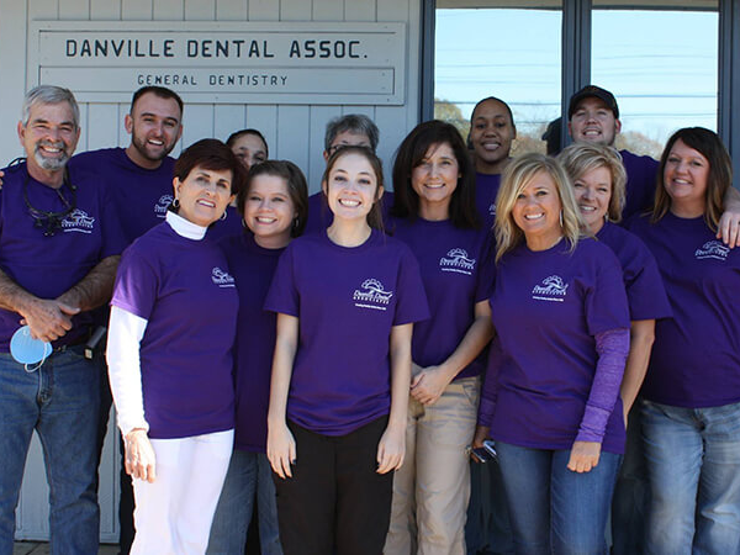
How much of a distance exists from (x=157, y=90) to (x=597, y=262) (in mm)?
2049

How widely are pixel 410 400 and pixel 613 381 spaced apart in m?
0.70

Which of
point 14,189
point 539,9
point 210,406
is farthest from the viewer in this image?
point 539,9

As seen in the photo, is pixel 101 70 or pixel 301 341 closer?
pixel 301 341

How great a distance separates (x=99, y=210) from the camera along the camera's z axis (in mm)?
2804

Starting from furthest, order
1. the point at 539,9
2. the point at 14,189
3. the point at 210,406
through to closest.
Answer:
the point at 539,9 > the point at 14,189 > the point at 210,406

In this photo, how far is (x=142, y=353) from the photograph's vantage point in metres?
2.24

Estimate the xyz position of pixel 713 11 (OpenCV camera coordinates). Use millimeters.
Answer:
(1727, -1336, 3580)

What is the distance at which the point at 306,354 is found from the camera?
2304mm

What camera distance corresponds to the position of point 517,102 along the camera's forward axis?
3.60 metres

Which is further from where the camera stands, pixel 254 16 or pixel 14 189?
pixel 254 16

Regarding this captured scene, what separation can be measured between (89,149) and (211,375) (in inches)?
77.5

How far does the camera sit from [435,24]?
11.9 feet

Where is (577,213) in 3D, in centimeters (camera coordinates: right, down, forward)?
(68, -21, 235)

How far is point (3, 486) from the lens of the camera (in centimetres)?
258

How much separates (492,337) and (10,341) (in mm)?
1745

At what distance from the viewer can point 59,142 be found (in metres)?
2.70

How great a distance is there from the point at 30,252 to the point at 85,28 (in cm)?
157

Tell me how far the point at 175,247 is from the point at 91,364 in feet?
2.60

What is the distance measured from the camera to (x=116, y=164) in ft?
10.3

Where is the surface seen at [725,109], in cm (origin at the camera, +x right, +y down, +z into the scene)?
(176, -83, 353)

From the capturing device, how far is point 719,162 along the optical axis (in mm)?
2669

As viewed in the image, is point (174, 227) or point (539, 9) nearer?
point (174, 227)
